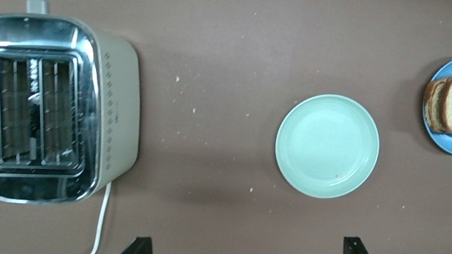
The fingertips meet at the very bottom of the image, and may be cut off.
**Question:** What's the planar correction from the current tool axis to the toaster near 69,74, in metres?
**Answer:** left 0.269 metres; up 0.103 metres

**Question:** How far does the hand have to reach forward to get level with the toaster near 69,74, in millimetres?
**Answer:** 291 millimetres

